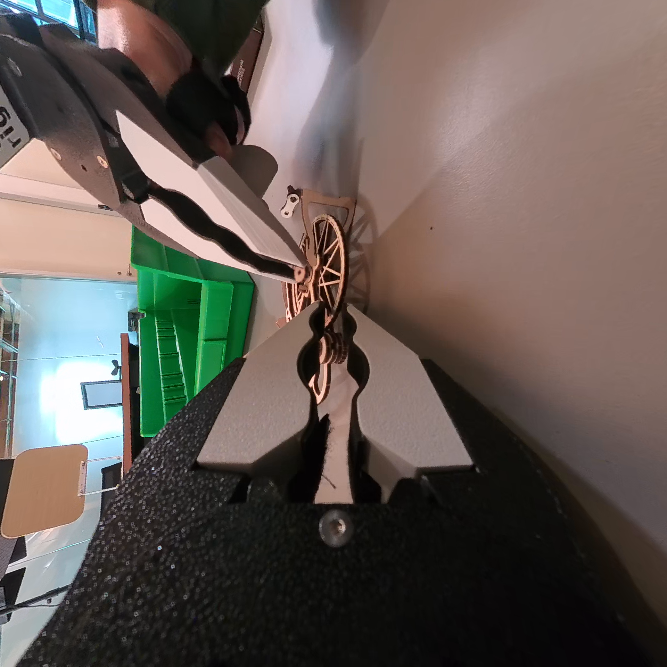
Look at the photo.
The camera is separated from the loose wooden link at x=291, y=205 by 20.6cm.
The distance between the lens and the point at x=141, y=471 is 6.2cm.
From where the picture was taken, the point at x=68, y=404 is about 297.3cm away.
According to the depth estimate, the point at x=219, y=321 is 26.9cm from the camera.
